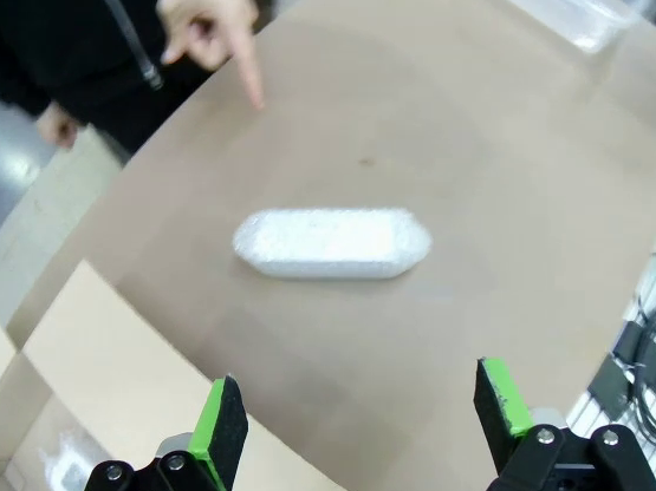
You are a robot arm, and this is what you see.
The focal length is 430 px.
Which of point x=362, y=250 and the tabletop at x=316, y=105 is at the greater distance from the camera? tabletop at x=316, y=105
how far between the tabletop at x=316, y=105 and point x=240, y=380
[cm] 33.1
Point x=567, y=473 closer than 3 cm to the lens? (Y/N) N
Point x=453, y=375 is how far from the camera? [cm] 41.5
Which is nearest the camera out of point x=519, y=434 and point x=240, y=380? point x=519, y=434
